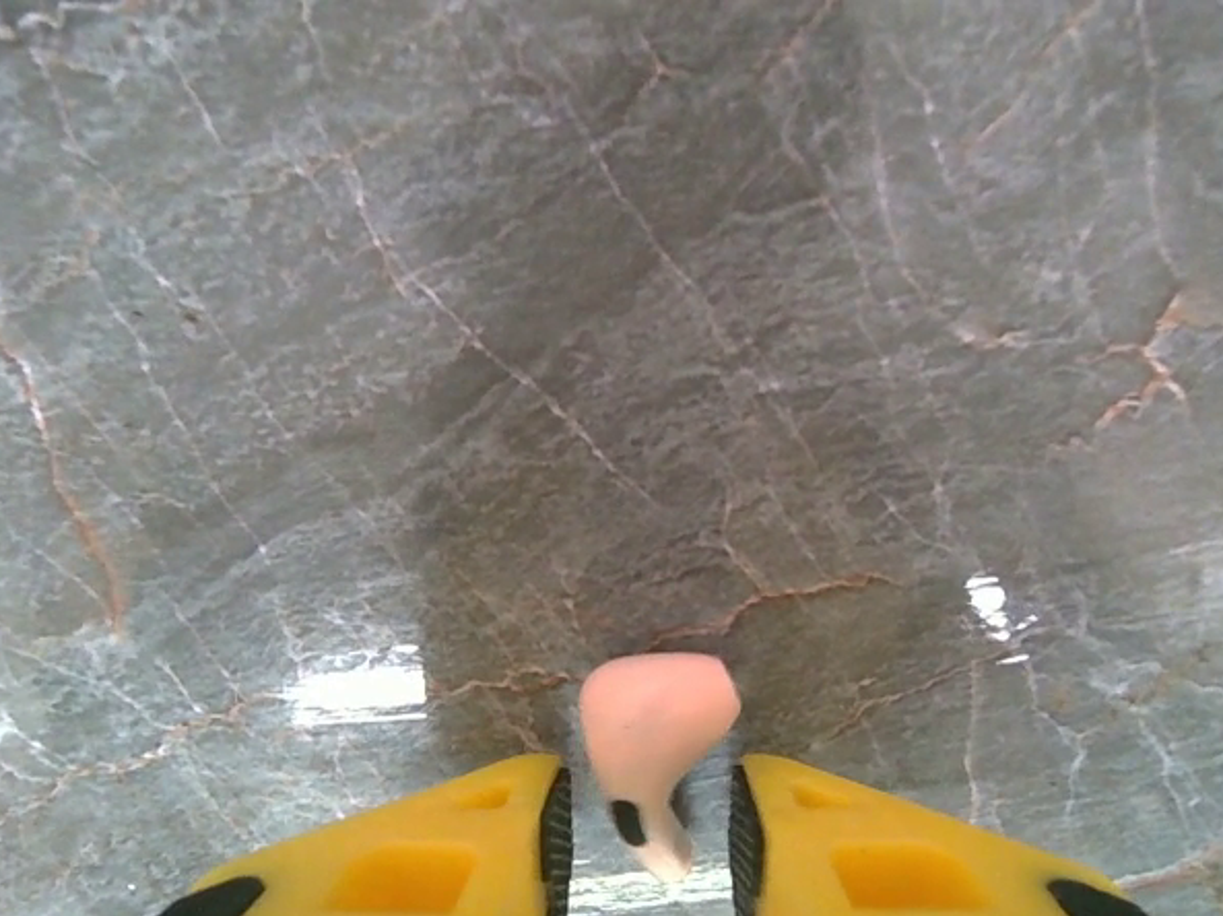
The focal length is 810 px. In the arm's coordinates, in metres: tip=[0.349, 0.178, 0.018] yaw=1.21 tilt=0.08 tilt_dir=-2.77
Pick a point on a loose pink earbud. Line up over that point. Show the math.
Loose pink earbud: at (654, 725)
Going straight down, the gripper lands at: (652, 791)
Offset right in the image ≈ 0.000 m
Offset up in the image ≈ 0.013 m
Image right, in the arm's axes = (cos(yaw), sin(yaw)) = (cos(1.21), sin(1.21)) = (0.353, 0.936)
Image up, in the arm's axes = (-sin(yaw), cos(yaw)) = (-0.936, 0.353)
Move = offset right × image right + offset up × image up = 0.000 × (0.353, 0.936) + 0.013 × (-0.936, 0.353) = (-0.012, 0.005) m
Target = tip + move = (0.349, 0.178) + (-0.012, 0.005) = (0.337, 0.183) m
Distance to move = √((-0.012)² + 0.005²) = 0.013 m
Lined up before the move (within 0.02 m)? 0.013 < 0.02, so yes
